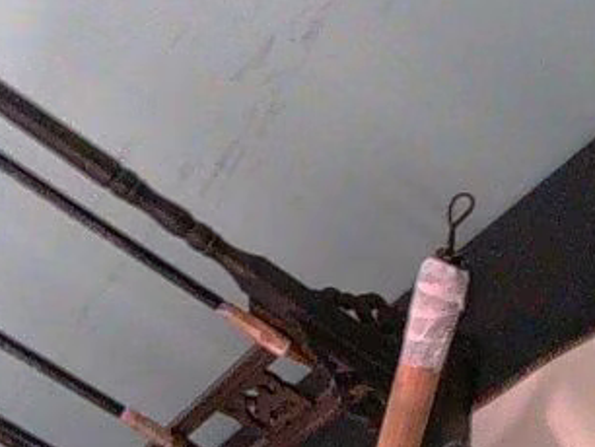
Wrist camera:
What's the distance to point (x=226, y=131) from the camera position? 0.512m
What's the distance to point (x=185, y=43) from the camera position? 0.478m
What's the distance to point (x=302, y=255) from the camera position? 0.565m
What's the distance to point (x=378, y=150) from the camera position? 0.494m
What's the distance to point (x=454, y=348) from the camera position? 0.405m
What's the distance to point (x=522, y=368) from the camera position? 0.370m
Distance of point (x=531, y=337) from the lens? 0.378m
